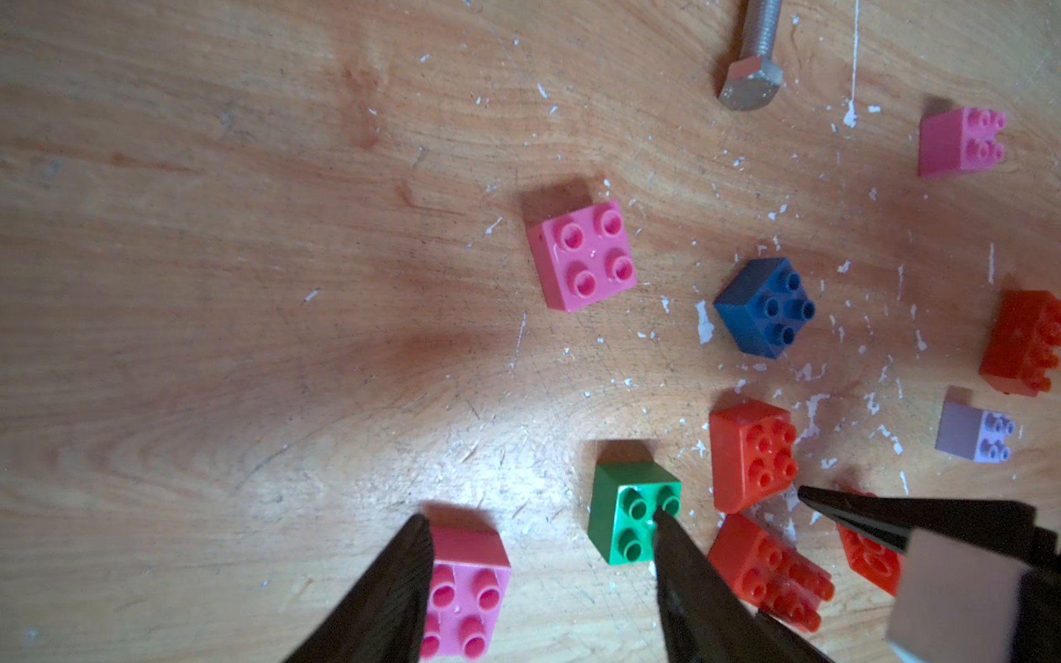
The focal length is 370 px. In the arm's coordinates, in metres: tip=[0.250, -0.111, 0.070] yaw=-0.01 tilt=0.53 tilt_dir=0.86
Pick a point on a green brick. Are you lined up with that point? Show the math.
Green brick: at (631, 487)
Spot straight below the gripper: (486, 448)
Gap right in the image ≈ 0.054 m
Gap up in the image ≈ -0.015 m
Image right, in the arm's axes = (cos(yaw), sin(yaw)) = (cos(-0.01), sin(-0.01)) = (1.000, -0.010)
Image up, in the arm's axes = (-sin(yaw), cos(yaw)) = (0.010, 1.000)
Move = gap right × image right + gap up × image up = 0.054 × (1.000, -0.010) + (-0.015) × (0.010, 1.000) = (0.054, -0.016) m
New position = tip + move = (0.250, -0.111) + (0.054, -0.016) = (0.304, -0.127) m
Distance to move = √(0.054² + (-0.016)²) = 0.056 m
Lined up (within 0.02 m)? 0.056 ≥ 0.02, so no
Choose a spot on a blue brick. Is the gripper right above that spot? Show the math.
Blue brick: at (764, 307)
Spot straight below the gripper: (486, 448)
Gap right in the image ≈ 0.117 m
Gap up in the image ≈ 0.051 m
Image right, in the arm's axes = (cos(yaw), sin(yaw)) = (cos(-0.01), sin(-0.01)) = (1.000, -0.010)
Image up, in the arm's axes = (-sin(yaw), cos(yaw)) = (0.010, 1.000)
Move = gap right × image right + gap up × image up = 0.117 × (1.000, -0.010) + 0.051 × (0.010, 1.000) = (0.118, 0.050) m
New position = tip + move = (0.250, -0.111) + (0.118, 0.050) = (0.368, -0.061) m
Distance to move = √(0.118² + 0.050²) = 0.128 m
Lined up (within 0.02 m)? 0.128 ≥ 0.02, so no
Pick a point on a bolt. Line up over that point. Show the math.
Bolt: at (753, 79)
Spot straight below the gripper: (486, 448)
Gap right in the image ≈ 0.110 m
Gap up in the image ≈ 0.140 m
Image right, in the arm's axes = (cos(yaw), sin(yaw)) = (cos(-0.01), sin(-0.01)) = (1.000, -0.010)
Image up, in the arm's axes = (-sin(yaw), cos(yaw)) = (0.010, 1.000)
Move = gap right × image right + gap up × image up = 0.110 × (1.000, -0.010) + 0.140 × (0.010, 1.000) = (0.111, 0.139) m
New position = tip + move = (0.250, -0.111) + (0.111, 0.139) = (0.361, 0.028) m
Distance to move = √(0.111² + 0.139²) = 0.178 m
Already lined up (within 0.02 m)? 0.178 ≥ 0.02, so no
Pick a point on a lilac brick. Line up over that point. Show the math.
Lilac brick: at (974, 431)
Spot straight below the gripper: (486, 448)
Gap right in the image ≈ 0.315 m
Gap up in the image ≈ -0.028 m (measured parallel to the ground, though from here the point appears above the landing spot)
Image right, in the arm's axes = (cos(yaw), sin(yaw)) = (cos(-0.01), sin(-0.01)) = (1.000, -0.010)
Image up, in the arm's axes = (-sin(yaw), cos(yaw)) = (0.010, 1.000)
Move = gap right × image right + gap up × image up = 0.315 × (1.000, -0.010) + (-0.028) × (0.010, 1.000) = (0.315, -0.031) m
New position = tip + move = (0.250, -0.111) + (0.315, -0.031) = (0.565, -0.142) m
Distance to move = √(0.315² + (-0.031)²) = 0.317 m
Already lined up (within 0.02 m)? 0.317 ≥ 0.02, so no
